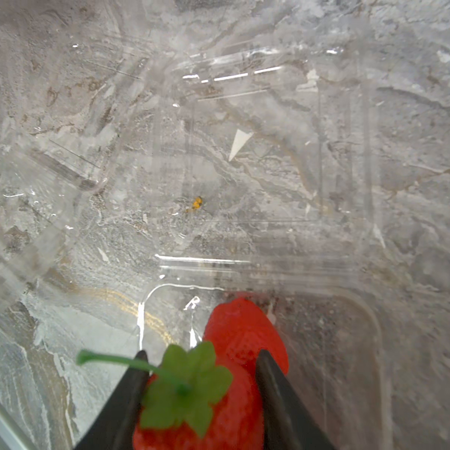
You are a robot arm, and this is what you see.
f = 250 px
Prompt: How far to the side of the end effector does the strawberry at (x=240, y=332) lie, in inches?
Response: Right: 0.5 inches.

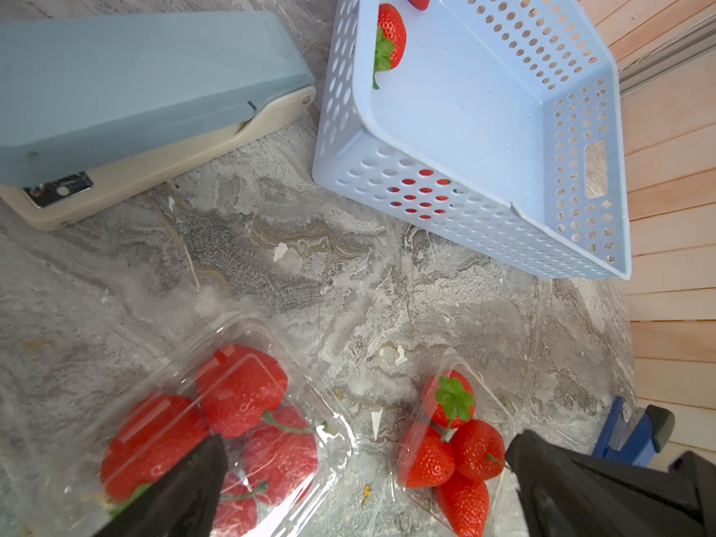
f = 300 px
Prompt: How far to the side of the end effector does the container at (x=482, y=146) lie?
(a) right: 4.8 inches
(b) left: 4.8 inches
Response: a

